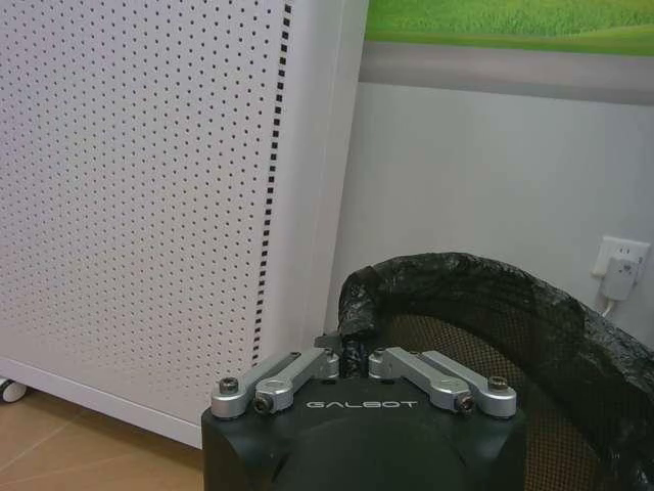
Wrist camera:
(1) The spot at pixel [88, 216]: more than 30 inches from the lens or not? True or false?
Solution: False
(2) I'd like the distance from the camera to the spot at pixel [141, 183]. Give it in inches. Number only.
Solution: 21.6
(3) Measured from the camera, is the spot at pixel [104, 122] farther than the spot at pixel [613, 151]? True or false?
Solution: False
